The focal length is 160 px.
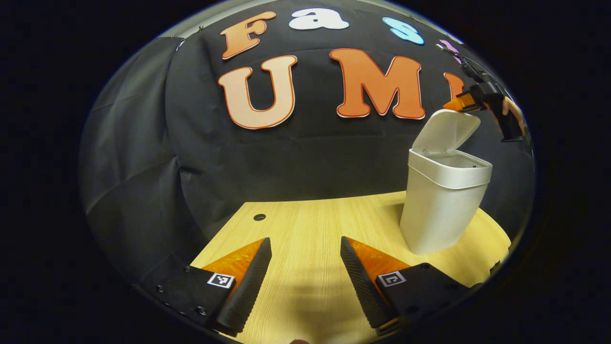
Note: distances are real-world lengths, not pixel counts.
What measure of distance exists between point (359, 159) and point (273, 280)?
53.5 centimetres

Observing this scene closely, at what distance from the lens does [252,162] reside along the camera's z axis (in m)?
0.574

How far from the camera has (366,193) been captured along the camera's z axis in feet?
2.081

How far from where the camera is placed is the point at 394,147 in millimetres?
519

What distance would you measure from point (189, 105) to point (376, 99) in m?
0.716

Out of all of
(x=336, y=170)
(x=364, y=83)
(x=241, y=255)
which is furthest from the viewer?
(x=336, y=170)

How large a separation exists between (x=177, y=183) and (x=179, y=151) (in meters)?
0.158

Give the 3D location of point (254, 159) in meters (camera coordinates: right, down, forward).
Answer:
(-0.195, -0.075, 0.566)

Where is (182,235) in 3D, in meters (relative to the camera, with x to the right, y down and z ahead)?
(-0.558, 0.305, 0.479)

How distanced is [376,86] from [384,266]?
564 millimetres

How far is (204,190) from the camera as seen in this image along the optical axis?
1.941 feet

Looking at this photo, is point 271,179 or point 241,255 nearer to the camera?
point 241,255

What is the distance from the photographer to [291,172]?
1.937 feet

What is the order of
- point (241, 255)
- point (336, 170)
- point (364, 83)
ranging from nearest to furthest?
1. point (241, 255)
2. point (364, 83)
3. point (336, 170)

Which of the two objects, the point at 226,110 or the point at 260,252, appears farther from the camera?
the point at 226,110

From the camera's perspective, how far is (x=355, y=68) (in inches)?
14.53

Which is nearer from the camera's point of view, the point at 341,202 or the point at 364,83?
the point at 364,83

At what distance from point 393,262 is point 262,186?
1.973ft

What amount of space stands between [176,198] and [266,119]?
533mm

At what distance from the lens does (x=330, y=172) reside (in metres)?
0.584

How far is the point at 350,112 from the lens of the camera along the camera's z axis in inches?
18.03

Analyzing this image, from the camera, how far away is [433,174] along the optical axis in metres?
0.230

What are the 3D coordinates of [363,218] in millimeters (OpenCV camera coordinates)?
(216, 176, 512)
